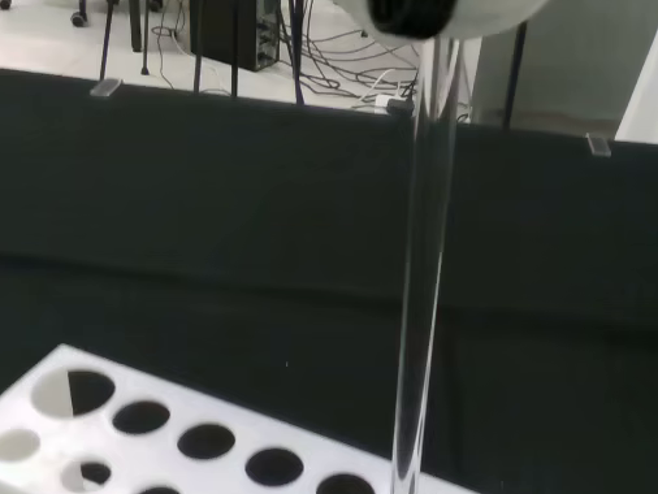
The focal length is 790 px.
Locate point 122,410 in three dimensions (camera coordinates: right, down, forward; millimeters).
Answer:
(-81, 64, 316)

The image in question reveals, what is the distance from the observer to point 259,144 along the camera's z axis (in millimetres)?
731

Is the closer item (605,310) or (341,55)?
(605,310)

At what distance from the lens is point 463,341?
0.506 m

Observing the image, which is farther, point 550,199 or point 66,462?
point 550,199

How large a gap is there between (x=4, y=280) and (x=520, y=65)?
1880 mm

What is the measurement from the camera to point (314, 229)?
611mm

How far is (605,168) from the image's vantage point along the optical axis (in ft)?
2.452

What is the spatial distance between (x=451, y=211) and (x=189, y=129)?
0.859ft

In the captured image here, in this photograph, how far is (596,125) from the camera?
88.07 inches

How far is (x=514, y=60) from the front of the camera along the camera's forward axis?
81.41 inches

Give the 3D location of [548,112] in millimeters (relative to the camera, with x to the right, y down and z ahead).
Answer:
(619, -381, 2240)

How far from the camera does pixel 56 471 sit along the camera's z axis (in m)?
0.284

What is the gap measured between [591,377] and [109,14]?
80.62 inches

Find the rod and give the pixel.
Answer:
(421, 290)

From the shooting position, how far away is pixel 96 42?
10.287 feet

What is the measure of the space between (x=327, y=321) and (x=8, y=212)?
26.0cm

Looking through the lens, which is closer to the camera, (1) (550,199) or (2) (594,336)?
(2) (594,336)
